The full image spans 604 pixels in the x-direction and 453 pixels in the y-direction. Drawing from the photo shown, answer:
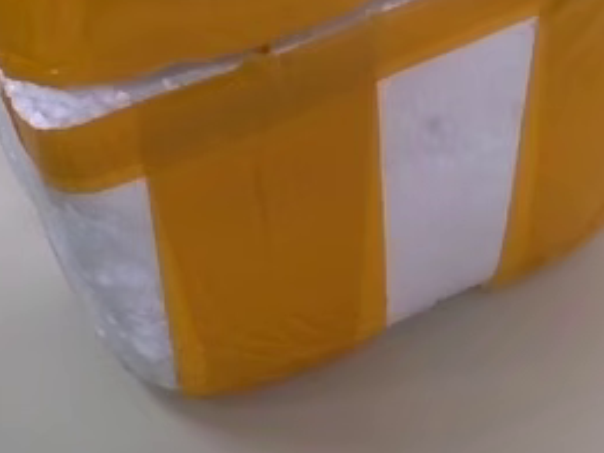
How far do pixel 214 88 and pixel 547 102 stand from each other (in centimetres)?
8.2

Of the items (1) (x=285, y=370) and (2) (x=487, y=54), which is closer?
(2) (x=487, y=54)

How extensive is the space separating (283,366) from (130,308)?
0.047 meters

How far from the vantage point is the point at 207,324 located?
0.199 m

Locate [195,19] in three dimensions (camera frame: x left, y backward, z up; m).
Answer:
(0.017, -0.144, 0.033)

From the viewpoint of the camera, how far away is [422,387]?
23.6cm

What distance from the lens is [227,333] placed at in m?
0.205

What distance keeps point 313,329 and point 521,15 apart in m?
0.084

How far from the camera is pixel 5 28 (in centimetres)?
13.6

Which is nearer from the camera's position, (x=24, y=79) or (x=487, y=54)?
(x=24, y=79)

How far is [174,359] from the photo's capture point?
0.679 ft

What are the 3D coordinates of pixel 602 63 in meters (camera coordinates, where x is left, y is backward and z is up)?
(-0.064, -0.206, 0.035)

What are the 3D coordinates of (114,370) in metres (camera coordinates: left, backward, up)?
(0.050, -0.242, -0.039)

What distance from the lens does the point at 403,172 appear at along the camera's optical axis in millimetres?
196

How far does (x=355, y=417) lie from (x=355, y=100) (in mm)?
89

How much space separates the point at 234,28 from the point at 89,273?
6.7 centimetres

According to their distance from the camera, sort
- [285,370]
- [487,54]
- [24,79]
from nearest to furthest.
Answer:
[24,79] < [487,54] < [285,370]

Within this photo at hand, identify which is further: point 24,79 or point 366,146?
point 366,146

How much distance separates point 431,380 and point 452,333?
1.6 centimetres

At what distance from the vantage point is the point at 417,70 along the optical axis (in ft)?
0.588

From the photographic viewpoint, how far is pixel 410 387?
0.236 meters

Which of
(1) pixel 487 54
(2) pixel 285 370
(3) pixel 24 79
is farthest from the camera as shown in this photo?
(2) pixel 285 370

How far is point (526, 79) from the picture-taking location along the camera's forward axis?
197mm
